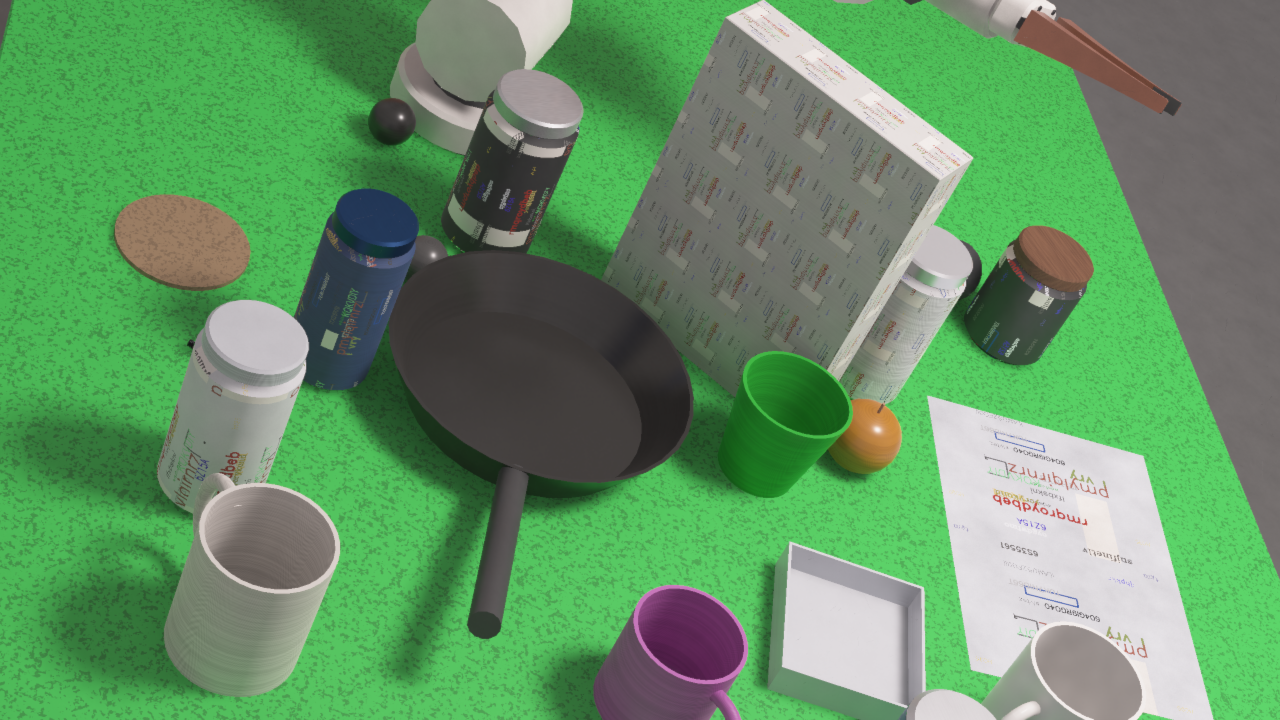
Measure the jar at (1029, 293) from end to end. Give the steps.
True size ≈ 12.5 cm
Edges: (989, 354), (1068, 235)
Size in pixels = √((1068 - 989)² + (354 - 235)²) = 143 px
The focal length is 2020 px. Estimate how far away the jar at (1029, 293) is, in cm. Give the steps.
Distance from the camera = focal length × true size / size in pixels = 2020 × 12.5 / 143 = 176.6 cm
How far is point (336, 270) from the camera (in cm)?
139.0
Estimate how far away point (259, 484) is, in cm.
124.0
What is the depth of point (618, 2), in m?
1.995
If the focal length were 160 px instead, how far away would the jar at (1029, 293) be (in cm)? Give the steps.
Distance from the camera = focal length × true size / size in pixels = 160 × 12.5 / 143 = 14.0 cm
